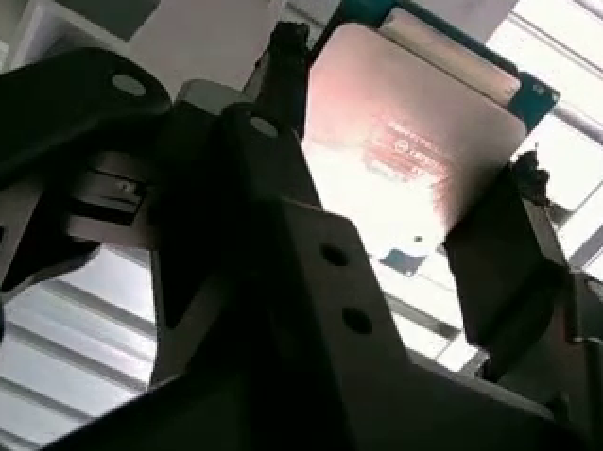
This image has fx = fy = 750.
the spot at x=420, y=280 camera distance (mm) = 342
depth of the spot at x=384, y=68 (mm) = 134
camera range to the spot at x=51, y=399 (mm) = 413
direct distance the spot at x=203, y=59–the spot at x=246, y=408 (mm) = 226
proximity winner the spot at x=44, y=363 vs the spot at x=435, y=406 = spot at x=435, y=406
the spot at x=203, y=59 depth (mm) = 283
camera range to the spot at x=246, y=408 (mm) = 75
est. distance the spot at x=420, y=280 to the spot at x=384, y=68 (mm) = 218
